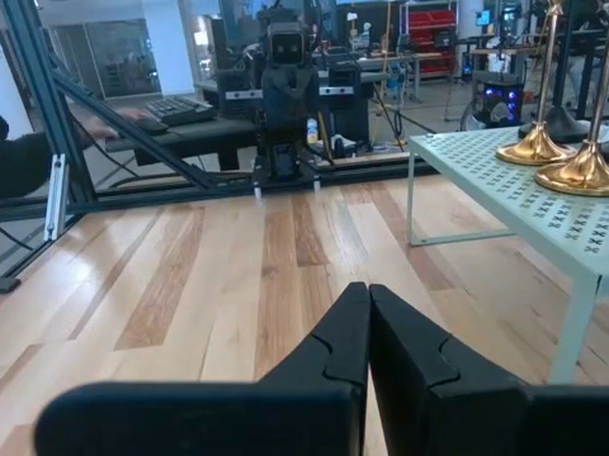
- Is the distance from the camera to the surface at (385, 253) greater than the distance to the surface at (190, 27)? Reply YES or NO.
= NO
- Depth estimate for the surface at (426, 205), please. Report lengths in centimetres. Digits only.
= 62.4
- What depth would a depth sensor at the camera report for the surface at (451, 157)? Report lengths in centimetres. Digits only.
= 37.3
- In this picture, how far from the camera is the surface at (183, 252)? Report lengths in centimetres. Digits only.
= 56.2
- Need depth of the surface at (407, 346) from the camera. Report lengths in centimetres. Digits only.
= 6.8
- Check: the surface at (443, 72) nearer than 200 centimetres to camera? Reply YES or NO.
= NO
